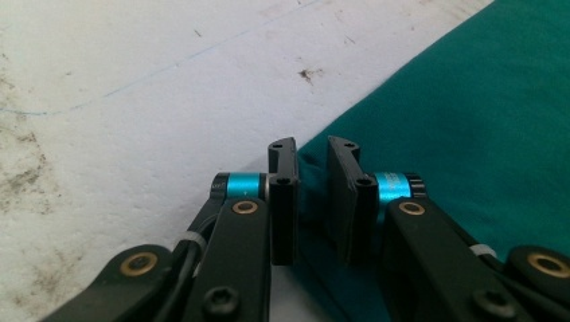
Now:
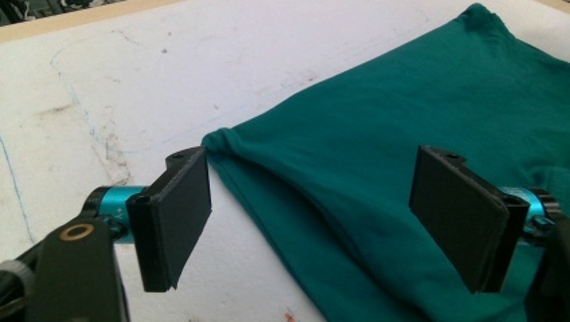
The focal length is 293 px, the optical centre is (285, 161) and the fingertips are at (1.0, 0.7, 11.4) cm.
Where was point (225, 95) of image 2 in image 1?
[211, 14]
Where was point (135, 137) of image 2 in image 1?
[50, 85]
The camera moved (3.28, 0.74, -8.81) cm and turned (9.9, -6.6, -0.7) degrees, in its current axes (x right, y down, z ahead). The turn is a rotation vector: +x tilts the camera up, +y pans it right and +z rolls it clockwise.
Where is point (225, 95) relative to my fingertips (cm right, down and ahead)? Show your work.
Same point in image 1: (211, 14)
Lens distortion: small
Corrected for the turn = (211, 14) rotated by (-9.9, 6.6, 0.7) degrees = (251, 75)
Shift in x = 251 - 225 = 26 px
Pixels from centre = 251 - 285 = -34 px
Depth = (focal length * move right - pixels from centre * move ahead) / shift = (293 * 3.28 - (-34) * (-8.81)) / 26 = (961.04 - 299.54) / 26 = 661.5 / 26 = 25.4 cm
Right of the camera = (x - centre x) * depth / focal length = (225 - 285) * 25.4 / 293 = -5.2 cm
Down from the camera = (y - centre y) * depth / focal length = (95 - 161) * 25.4 / 293 = -5.7 cm
Offset = (right, down, depth) - fingertips = (-5.2, -5.7, 25.4) - (1.0, 0.7, 11.4) = (-6.2, -6.4, 14.0) cm
Between the fingers? no
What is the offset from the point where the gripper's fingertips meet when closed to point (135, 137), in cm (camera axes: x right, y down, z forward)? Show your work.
Same point in image 1: (50, 85)
Lens distortion: small
Corrected for the turn = (50, 85) rotated by (-9.9, 6.6, 0.7) degrees = (107, 139)
Shift in x = 107 - 135 = -28 px
Pixels from centre = 107 - 285 = -178 px
Depth = (focal length * move right - pixels from centre * move ahead) / shift = (293 * 3.28 - (-178) * (-8.81)) / (-28) = (961.04 - 1568.18) / (-28) = -607.14 / (-28) = 21.7 cm
Right of the camera = (x - centre x) * depth / focal length = (135 - 285) * 21.7 / 293 = -11.1 cm
Down from the camera = (y - centre y) * depth / focal length = (137 - 161) * 21.7 / 293 = -1.8 cm
Offset = (right, down, depth) - fingertips = (-11.1, -1.8, 21.7) - (1.0, 0.7, 11.4) = (-12.1, -2.5, 10.3) cm
Between the fingers? no
